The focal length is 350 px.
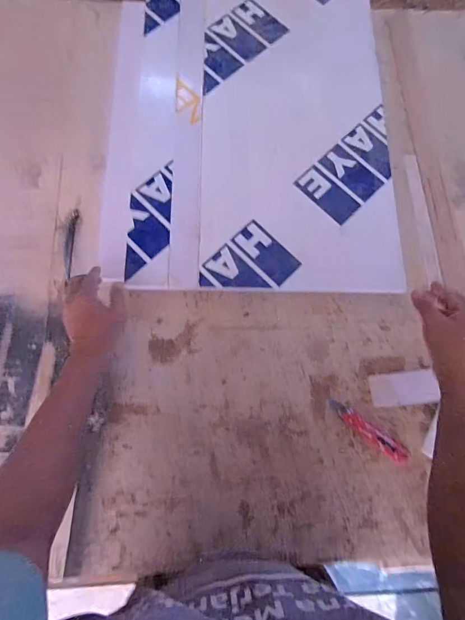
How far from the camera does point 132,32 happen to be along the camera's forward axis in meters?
0.810

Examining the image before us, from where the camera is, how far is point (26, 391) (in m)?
0.639

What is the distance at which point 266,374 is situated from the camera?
0.662m

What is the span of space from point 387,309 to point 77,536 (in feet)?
2.237

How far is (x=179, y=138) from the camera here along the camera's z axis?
0.734m

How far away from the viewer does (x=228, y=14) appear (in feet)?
2.720

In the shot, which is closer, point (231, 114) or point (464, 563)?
point (464, 563)

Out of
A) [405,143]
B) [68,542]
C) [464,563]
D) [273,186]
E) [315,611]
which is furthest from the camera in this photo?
[405,143]

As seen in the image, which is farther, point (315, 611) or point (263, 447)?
point (263, 447)

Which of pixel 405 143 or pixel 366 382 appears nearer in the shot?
pixel 366 382

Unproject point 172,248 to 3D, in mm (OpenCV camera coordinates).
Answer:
(-116, -118, 675)

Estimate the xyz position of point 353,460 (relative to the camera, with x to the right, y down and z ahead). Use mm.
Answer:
(216, 268, 626)

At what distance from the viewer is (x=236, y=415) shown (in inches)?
25.29

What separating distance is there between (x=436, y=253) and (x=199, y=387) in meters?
0.558

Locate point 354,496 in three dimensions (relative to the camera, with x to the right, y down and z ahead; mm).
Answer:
(213, 325, 613)

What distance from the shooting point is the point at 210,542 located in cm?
58.5

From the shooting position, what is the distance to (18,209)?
715 millimetres

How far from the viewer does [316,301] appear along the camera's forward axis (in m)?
0.687

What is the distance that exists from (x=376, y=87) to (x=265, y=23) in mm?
305

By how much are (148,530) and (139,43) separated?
1000 mm

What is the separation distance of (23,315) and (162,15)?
756 mm

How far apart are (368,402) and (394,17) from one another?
0.977 m

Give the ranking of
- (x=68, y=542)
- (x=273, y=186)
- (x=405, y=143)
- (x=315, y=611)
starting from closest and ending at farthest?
(x=315, y=611) < (x=68, y=542) < (x=273, y=186) < (x=405, y=143)
